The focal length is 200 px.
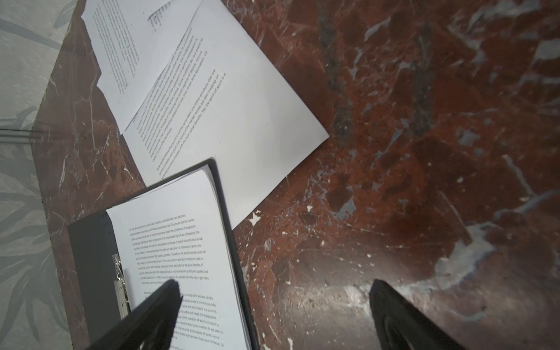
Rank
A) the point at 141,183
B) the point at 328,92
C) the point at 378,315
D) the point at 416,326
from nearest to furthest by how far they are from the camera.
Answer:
1. the point at 416,326
2. the point at 378,315
3. the point at 328,92
4. the point at 141,183

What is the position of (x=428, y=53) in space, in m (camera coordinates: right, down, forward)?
(0.081, -0.060, 0.102)

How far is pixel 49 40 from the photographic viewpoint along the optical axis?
1.284ft

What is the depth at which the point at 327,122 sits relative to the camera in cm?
13.1

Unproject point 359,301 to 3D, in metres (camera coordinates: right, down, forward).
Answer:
(0.057, 0.077, 0.130)

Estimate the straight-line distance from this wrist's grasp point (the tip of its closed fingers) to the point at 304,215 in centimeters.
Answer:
6.1

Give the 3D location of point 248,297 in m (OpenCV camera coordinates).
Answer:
(-0.022, 0.104, 0.180)

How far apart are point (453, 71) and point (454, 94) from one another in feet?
0.03

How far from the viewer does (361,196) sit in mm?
124

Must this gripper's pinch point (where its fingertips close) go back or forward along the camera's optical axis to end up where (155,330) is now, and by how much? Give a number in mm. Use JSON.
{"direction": "back", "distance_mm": 19}

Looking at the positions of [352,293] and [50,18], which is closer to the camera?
[352,293]

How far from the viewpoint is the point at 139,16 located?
0.23m

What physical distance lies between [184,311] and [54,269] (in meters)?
0.65

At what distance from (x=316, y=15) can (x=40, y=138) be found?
2.392 feet

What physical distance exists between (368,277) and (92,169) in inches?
17.27

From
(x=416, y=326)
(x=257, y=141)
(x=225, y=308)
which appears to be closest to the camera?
(x=416, y=326)

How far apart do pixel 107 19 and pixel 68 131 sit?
244 mm

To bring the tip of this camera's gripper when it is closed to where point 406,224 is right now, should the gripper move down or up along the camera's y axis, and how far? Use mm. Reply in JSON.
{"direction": "up", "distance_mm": 25}

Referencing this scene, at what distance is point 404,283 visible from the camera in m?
0.12

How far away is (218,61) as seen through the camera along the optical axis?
0.17 metres

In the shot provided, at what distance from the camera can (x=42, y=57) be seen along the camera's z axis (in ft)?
1.36

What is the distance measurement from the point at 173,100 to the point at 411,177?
0.22 metres

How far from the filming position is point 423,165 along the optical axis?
0.11 metres

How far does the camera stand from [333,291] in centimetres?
13.8

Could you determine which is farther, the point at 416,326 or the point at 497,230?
the point at 497,230

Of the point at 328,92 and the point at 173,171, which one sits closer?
the point at 328,92

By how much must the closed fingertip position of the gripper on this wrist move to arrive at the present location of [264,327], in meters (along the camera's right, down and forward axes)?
(-0.006, 0.074, 0.079)
